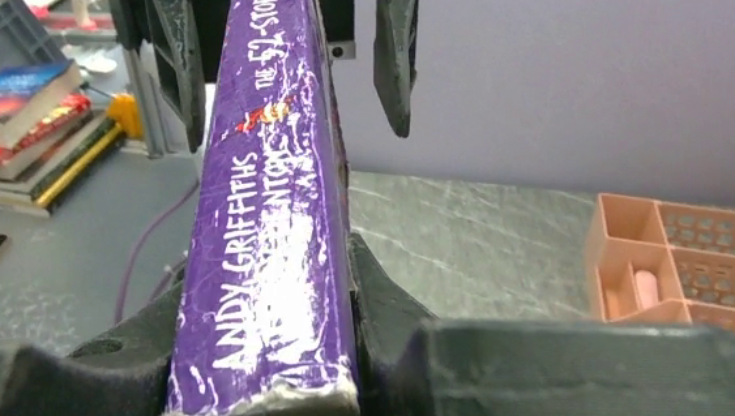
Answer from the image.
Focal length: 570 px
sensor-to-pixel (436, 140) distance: 86.5 cm
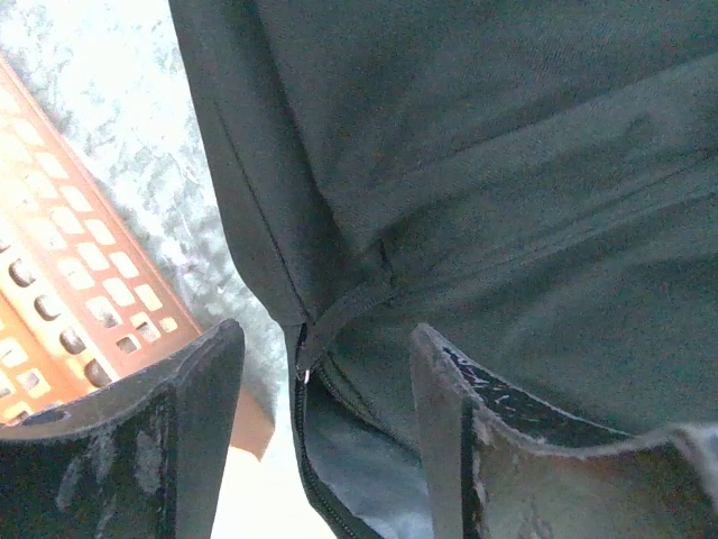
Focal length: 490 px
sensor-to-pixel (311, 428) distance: 19.6 cm
